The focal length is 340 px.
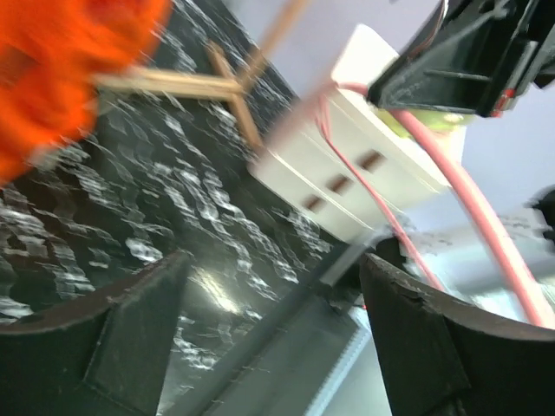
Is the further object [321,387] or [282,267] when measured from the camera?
[282,267]

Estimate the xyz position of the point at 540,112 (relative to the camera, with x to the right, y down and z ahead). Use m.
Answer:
(0.509, -0.193, 0.650)

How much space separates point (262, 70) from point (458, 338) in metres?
0.866

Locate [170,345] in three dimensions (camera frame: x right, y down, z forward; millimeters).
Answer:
(-40, 50, 124)

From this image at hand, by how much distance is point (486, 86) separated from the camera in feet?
0.733

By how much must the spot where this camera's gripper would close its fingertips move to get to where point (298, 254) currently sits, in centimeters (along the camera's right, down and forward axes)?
(4.0, 6.3, 49.8)

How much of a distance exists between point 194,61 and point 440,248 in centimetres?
60.6

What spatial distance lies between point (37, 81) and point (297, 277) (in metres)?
0.471

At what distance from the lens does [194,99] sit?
26.31 inches

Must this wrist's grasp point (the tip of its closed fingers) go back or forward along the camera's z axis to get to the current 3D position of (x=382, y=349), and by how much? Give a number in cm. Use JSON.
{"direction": "back", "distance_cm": 3.4}

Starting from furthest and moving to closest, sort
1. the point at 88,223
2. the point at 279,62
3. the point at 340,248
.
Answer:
the point at 279,62, the point at 340,248, the point at 88,223

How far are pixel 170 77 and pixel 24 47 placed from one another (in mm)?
351

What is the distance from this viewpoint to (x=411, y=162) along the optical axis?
0.539 m

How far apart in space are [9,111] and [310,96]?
390 mm

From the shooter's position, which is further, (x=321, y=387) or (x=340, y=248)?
(x=340, y=248)

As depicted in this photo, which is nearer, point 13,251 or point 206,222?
point 13,251

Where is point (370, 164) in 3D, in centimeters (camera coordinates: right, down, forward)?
(15.3, -7.8, 56.2)

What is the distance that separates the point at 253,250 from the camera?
592 mm

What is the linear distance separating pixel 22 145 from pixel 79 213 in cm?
10.9

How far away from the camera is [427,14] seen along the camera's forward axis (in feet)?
2.252

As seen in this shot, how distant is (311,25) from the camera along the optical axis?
0.825 meters

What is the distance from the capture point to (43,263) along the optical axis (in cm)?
40.7

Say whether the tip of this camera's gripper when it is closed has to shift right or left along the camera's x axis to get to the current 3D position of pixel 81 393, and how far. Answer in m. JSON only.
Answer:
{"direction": "left", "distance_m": 0.039}

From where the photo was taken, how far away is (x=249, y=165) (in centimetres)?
67.3

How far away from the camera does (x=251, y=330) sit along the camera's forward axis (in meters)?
0.524

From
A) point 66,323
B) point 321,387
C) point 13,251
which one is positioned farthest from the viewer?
point 321,387

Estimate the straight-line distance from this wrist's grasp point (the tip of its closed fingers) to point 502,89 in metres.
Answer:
0.191
